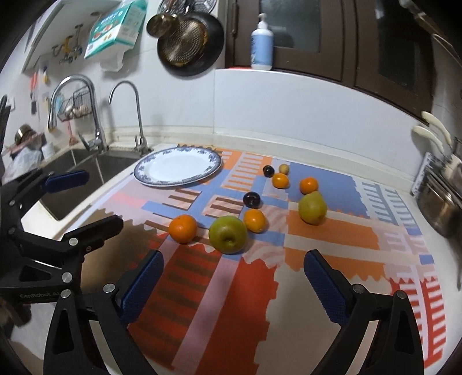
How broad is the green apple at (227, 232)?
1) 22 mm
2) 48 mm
2
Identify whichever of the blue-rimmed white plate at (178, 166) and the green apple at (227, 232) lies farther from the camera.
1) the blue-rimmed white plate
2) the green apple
1
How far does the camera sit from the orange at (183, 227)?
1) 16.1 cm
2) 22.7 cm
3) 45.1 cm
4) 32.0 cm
2
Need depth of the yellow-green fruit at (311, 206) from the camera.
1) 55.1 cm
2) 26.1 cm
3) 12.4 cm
2
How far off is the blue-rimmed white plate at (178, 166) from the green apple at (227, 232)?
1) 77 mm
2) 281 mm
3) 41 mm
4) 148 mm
2
